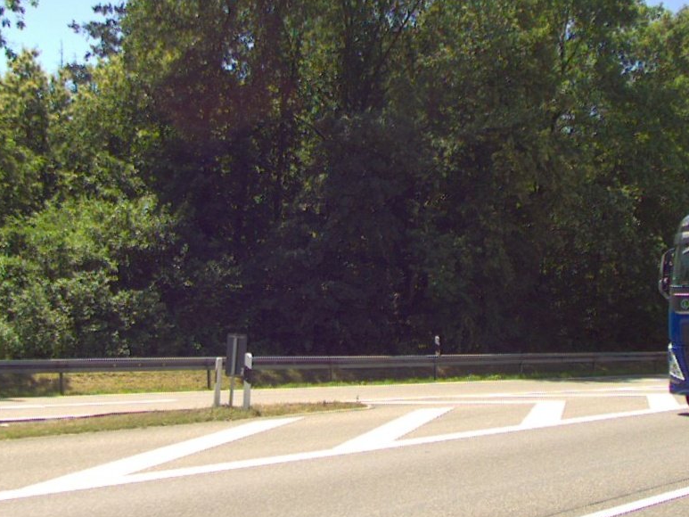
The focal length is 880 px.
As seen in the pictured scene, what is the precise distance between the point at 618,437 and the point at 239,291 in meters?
22.5

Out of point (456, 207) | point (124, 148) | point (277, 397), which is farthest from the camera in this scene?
point (124, 148)

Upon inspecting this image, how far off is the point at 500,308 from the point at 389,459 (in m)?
27.0

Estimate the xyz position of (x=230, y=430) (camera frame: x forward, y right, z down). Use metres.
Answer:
(12.24, -1.61, 2.33)

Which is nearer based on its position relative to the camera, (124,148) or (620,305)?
(620,305)

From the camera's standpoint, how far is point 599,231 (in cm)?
4384

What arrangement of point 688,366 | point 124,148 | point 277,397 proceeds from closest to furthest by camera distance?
point 688,366 < point 277,397 < point 124,148

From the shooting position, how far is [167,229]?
32799mm

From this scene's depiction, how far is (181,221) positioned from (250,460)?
78.9 feet

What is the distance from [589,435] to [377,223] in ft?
69.4

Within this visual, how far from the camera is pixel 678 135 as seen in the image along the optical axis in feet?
131

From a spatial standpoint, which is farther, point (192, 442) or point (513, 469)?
point (192, 442)

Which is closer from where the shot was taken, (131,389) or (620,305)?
(131,389)

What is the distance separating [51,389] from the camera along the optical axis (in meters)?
20.0

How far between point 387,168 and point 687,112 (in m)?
11.5

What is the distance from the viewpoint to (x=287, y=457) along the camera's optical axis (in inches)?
386

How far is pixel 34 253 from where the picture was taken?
32.7 metres

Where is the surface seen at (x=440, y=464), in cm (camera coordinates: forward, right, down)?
(951, 102, 212)

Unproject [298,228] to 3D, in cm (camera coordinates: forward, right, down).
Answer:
(3363, -182, -107)

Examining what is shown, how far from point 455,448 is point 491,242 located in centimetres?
2343

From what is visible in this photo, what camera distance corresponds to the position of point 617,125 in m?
36.9

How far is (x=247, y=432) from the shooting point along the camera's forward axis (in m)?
12.0

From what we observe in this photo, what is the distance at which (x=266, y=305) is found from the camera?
32746 millimetres
